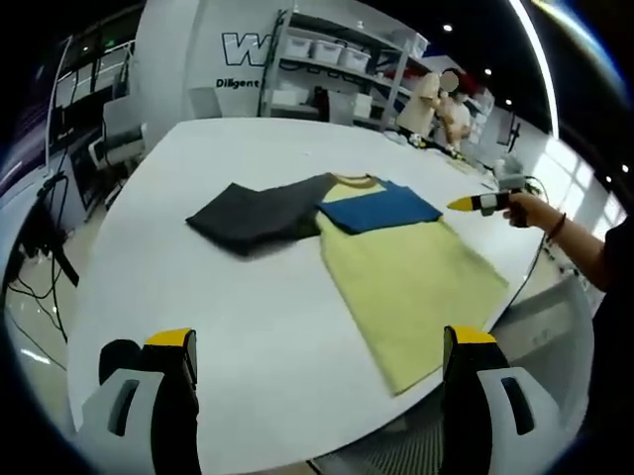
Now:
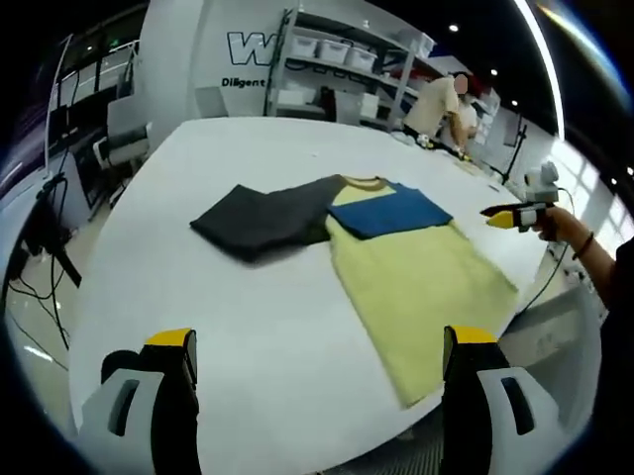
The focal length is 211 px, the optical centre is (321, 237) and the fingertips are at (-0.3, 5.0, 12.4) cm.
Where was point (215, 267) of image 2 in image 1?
[210, 262]
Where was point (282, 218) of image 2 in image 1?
[274, 214]
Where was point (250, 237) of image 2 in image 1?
[244, 232]
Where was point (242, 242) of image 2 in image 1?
[237, 236]
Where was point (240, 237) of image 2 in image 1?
[234, 231]
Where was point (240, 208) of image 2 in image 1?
[234, 205]
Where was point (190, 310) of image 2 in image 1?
[187, 306]
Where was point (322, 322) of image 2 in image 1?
[312, 312]
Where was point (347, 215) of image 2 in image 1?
[337, 211]
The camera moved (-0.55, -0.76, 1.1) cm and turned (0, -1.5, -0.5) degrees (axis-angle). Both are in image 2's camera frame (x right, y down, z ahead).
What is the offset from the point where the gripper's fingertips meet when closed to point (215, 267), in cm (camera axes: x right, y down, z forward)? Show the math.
In image 1: (210, 262)
Lens distortion: small
Without the rotation = (210, 262) rotated by (0, 1.5, 0.5) degrees = (217, 261)
Parallax in y = 261 - 267 = -6 px, too small to triangulate
Estimated depth: about 22.8 cm
Right of the camera: about -12.8 cm
Down from the camera: about 3.6 cm
Offset = (right, down, depth) - fingertips = (-12.8, 3.6, 22.8) - (-0.3, 5.0, 12.4) = (-12.5, -1.4, 10.4) cm
Would closing now pinch that exact spot? no
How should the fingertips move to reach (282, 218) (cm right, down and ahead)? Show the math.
In image 1: (274, 214)
Lens distortion: small
Without the rotation = (274, 214) rotated by (0, 1.5, 0.5) degrees = (280, 214)
Parallax in y = 214 - 218 = -4 px, too small to triangulate
Estimated depth: about 31.0 cm
Right of the camera = (x - centre x) * depth / focal length = (282 - 321) * 31.0 / 211 = -5.7 cm
Down from the camera = (y - centre y) * depth / focal length = (218 - 237) * 31.0 / 211 = -2.8 cm
Offset = (right, down, depth) - fingertips = (-5.7, -2.8, 31.0) - (-0.3, 5.0, 12.4) = (-5.4, -7.8, 18.6) cm
Would closing now pinch that exact spot? no
